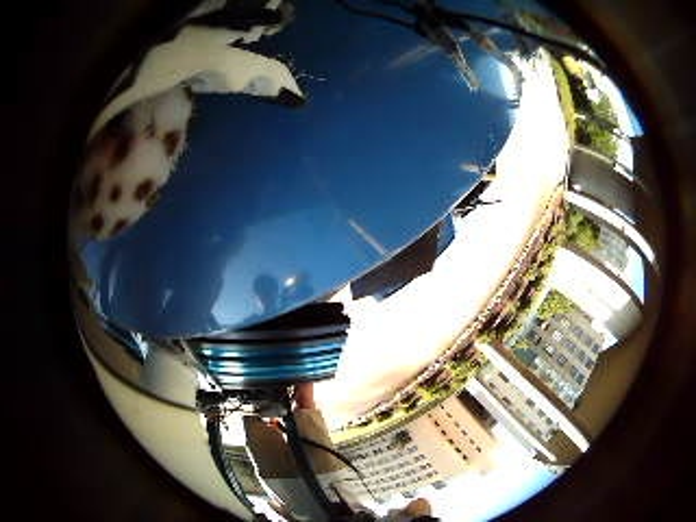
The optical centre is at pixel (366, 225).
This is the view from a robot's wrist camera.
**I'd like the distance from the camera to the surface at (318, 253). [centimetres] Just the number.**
11.1

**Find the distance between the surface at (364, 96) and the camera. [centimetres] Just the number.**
8.0

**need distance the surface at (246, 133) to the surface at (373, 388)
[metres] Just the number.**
3.390

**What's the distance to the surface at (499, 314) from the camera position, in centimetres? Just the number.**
320.6

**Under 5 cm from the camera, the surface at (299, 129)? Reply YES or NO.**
NO

